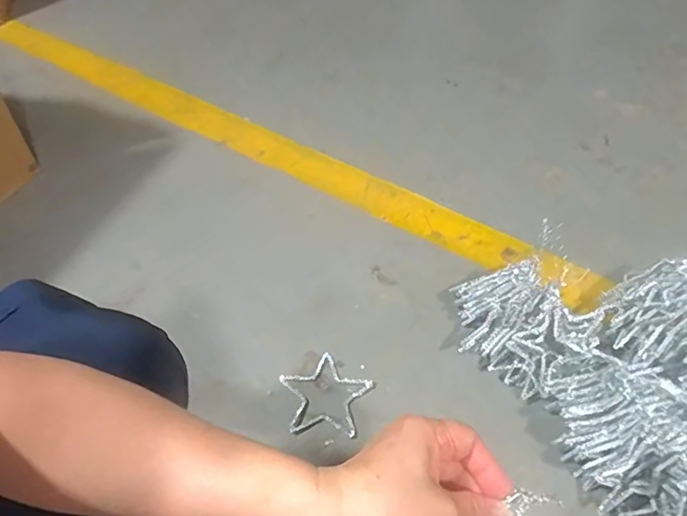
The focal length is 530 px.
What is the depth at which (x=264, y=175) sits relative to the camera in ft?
3.332

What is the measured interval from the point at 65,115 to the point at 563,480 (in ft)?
3.790

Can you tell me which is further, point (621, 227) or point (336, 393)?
point (621, 227)

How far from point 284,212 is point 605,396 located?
1.925 ft

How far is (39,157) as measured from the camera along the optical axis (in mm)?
1031

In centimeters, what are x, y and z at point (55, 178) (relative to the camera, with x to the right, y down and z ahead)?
(-55.2, -15.2, 101.3)

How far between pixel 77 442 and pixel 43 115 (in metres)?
1.050

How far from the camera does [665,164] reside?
1053 mm

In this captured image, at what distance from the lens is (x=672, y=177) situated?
102.3 centimetres

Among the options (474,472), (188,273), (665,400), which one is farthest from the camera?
(188,273)

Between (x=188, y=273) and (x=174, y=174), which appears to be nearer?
(x=188, y=273)

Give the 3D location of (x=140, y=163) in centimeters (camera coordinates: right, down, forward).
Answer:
(-40.1, -18.7, 104.4)

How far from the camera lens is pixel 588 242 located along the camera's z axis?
93.4 cm

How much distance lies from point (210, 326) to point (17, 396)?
528 millimetres

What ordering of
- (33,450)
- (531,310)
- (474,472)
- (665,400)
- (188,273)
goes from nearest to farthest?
(33,450), (474,472), (665,400), (531,310), (188,273)

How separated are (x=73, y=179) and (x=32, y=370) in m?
0.832

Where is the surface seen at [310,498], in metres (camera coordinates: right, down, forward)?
(-0.018, 0.130, 0.285)

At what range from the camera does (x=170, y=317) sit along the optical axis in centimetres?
80.2

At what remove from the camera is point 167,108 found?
127.5 cm

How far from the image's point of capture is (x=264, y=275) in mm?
880

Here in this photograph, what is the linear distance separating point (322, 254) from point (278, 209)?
5.13 inches

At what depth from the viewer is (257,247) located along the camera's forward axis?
3.003 ft

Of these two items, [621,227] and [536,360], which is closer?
[536,360]
